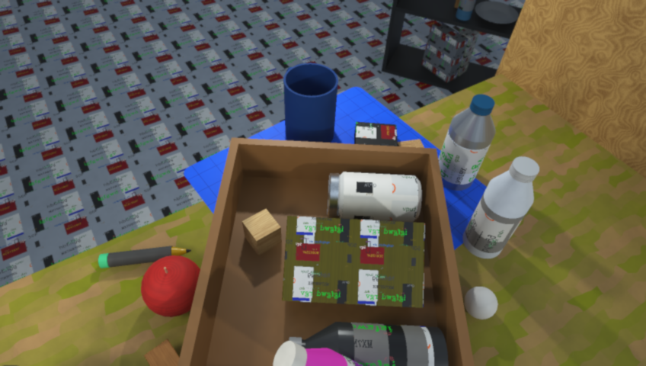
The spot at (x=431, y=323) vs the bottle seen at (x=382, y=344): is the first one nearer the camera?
no

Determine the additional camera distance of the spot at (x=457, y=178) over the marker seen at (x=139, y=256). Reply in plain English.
The spot at (x=457, y=178) is more remote from the camera than the marker seen at (x=139, y=256) by 95 millimetres.

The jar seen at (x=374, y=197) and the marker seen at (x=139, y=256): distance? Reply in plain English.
The Euclidean distance from the jar seen at (x=374, y=197) to the marker seen at (x=139, y=256) measures 322 millimetres.

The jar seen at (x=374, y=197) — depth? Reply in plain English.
Along the camera's viewing axis, the jar seen at (x=374, y=197) is 610 millimetres out.

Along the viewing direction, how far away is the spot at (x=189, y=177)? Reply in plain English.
In this image, the depth of the spot at (x=189, y=177) is roughly 701 millimetres.

